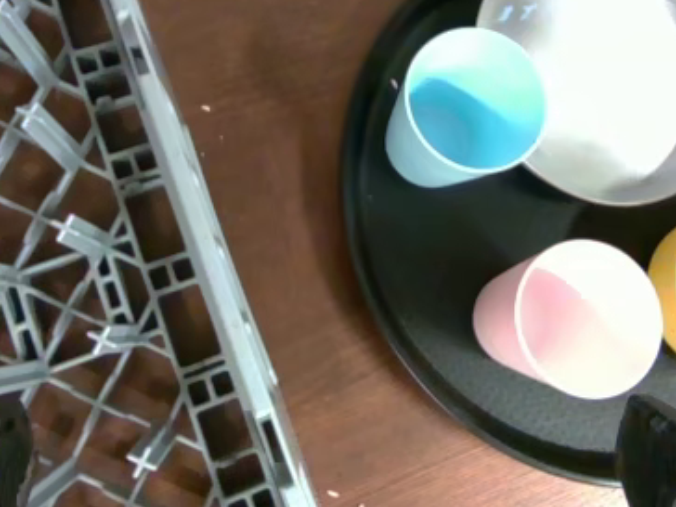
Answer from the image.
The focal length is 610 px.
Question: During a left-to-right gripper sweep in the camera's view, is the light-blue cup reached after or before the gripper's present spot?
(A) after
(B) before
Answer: (A) after

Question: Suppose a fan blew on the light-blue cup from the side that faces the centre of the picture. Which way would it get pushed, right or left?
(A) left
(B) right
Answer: (B) right

